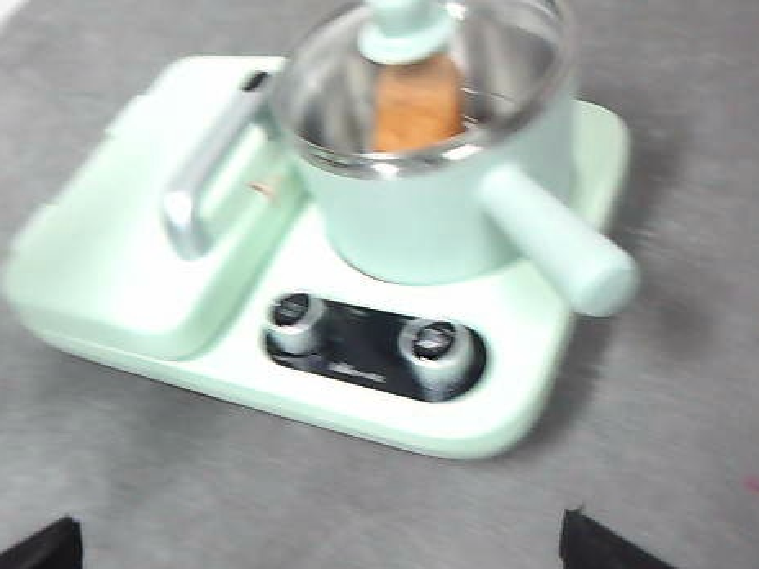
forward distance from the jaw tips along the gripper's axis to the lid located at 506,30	33.8 centimetres
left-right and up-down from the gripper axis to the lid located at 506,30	right by 10.1 centimetres, up by 9.5 centimetres
